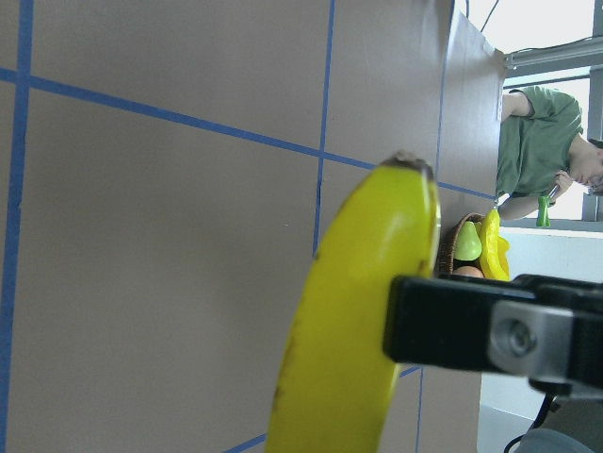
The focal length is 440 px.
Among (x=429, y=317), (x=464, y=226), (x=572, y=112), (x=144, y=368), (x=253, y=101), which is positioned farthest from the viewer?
(x=572, y=112)

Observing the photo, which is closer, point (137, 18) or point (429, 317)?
point (429, 317)

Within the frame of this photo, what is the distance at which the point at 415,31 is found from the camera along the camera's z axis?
84.1 cm

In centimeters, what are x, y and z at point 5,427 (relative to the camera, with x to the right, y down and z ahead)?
(-24.7, 16.5, 36.1)

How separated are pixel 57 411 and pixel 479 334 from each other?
414 mm

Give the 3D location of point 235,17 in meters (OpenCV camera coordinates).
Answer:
(-0.078, -0.248, 0.515)

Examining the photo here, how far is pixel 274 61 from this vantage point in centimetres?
56.8

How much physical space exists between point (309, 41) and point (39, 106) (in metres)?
0.377

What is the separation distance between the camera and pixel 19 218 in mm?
361

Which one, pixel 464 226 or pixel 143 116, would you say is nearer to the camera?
pixel 143 116

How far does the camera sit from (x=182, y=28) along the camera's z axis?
46.4cm

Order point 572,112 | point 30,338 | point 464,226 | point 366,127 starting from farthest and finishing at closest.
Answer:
point 572,112
point 464,226
point 366,127
point 30,338

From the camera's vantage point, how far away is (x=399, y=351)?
0.107 meters

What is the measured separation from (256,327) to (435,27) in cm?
71.9

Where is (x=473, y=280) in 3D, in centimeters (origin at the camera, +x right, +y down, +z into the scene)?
(5.7, 1.7, 14.6)

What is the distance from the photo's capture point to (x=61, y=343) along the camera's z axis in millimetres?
392

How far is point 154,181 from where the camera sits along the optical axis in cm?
45.1

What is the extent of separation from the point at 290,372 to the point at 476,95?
113.4 cm

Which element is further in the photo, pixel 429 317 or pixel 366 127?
pixel 366 127

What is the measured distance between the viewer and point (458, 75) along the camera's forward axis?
3.294 feet

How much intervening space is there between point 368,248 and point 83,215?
1.169 feet

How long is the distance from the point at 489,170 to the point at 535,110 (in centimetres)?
77.9

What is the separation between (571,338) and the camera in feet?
0.331
